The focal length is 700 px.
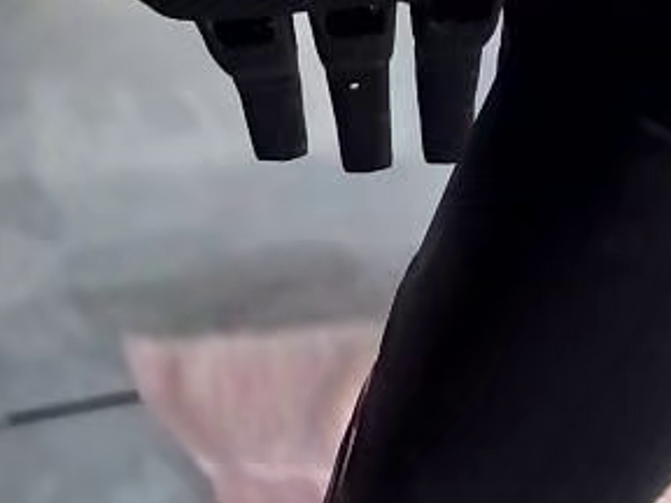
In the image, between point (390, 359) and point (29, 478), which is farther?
point (29, 478)

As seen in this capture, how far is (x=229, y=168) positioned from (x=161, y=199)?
40 millimetres

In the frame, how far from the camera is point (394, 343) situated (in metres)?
0.070

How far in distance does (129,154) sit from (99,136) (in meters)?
0.019

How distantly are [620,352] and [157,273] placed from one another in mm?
336

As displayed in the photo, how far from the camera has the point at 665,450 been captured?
0.065 metres

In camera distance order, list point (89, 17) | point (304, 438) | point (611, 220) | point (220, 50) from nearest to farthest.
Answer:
1. point (611, 220)
2. point (220, 50)
3. point (304, 438)
4. point (89, 17)

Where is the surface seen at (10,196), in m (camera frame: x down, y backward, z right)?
(-0.029, -0.400, -0.169)

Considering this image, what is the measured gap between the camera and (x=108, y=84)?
373 millimetres

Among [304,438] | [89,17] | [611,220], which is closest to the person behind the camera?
[611,220]

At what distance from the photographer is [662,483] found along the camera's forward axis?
0.070 m

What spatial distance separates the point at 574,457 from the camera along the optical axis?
6.4cm

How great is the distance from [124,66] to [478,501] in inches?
13.57

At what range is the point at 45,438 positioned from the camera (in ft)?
1.337

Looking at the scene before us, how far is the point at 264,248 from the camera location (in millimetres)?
353

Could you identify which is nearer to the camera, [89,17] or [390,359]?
[390,359]

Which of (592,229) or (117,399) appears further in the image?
(117,399)

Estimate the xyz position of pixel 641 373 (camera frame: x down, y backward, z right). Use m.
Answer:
(0.011, -0.059, 0.027)

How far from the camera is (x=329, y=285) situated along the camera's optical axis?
34.4 cm

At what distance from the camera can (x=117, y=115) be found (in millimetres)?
373

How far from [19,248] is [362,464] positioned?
369 mm

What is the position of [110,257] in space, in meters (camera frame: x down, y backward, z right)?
(0.003, -0.382, -0.113)

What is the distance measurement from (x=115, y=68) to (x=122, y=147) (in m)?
0.040
